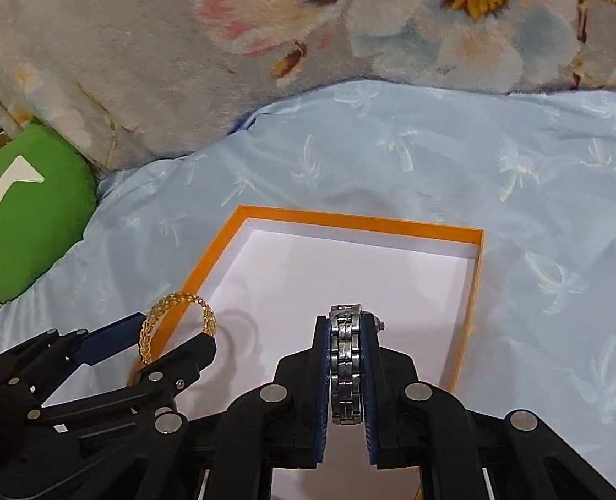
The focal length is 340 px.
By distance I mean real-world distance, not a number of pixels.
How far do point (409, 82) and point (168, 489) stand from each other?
0.352 metres

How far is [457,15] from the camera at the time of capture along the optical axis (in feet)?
0.720

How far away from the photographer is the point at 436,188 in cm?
24.5

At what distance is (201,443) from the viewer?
6.6 cm

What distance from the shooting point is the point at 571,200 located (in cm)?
19.6

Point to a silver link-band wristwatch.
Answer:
(344, 363)

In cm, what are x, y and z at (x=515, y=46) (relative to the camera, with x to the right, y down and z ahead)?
(18.4, -18.7, 22.7)

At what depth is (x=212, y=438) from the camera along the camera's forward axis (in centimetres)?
6.8

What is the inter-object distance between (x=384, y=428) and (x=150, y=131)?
475 millimetres

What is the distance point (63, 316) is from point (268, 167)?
31.9 centimetres

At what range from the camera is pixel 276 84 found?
13.47 inches

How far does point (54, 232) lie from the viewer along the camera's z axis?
1.462 ft

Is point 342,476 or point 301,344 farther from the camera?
point 301,344

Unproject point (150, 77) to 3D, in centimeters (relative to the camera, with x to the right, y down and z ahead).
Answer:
(-19.9, -20.7, 34.6)

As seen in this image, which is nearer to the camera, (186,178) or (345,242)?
(345,242)

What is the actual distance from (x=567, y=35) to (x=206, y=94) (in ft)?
1.297

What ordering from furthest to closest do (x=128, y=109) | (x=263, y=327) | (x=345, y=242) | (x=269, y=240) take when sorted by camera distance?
(x=128, y=109)
(x=269, y=240)
(x=345, y=242)
(x=263, y=327)

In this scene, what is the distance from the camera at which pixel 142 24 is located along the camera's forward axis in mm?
280
